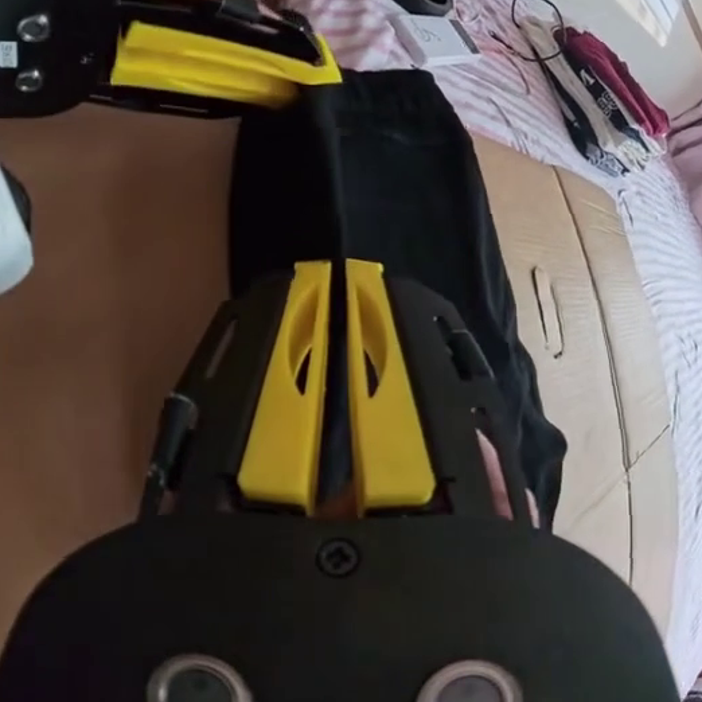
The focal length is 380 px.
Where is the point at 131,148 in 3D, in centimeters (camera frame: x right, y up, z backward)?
(-18.7, 16.2, -25.2)

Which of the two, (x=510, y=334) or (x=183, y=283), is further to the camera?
(x=510, y=334)

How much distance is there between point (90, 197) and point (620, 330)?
0.872 metres

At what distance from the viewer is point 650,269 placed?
93.3cm

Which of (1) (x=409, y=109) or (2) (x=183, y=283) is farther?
(1) (x=409, y=109)

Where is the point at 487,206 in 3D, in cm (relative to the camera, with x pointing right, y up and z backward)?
(17.4, 17.4, -43.0)

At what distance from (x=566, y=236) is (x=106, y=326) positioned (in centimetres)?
71.5

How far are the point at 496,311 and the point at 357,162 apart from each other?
23.9 cm

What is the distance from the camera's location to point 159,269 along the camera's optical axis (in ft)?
0.848

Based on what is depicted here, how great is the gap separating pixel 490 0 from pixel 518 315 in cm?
94.7

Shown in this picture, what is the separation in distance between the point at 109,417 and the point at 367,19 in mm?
657

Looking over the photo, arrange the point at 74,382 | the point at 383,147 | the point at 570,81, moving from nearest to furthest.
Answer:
the point at 74,382
the point at 383,147
the point at 570,81

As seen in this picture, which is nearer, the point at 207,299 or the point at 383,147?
the point at 207,299

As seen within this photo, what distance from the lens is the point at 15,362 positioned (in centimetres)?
20.1

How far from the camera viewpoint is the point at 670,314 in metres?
0.974

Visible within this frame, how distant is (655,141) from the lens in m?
0.789

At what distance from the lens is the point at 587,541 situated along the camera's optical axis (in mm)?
499

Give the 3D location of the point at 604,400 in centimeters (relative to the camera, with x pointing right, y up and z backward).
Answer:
(43.7, -10.4, -58.0)

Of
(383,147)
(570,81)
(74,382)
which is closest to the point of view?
(74,382)

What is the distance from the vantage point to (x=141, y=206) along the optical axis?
0.255m

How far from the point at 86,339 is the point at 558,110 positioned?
113.7 cm

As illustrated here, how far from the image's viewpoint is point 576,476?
50.2 cm

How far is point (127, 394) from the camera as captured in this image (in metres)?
0.239
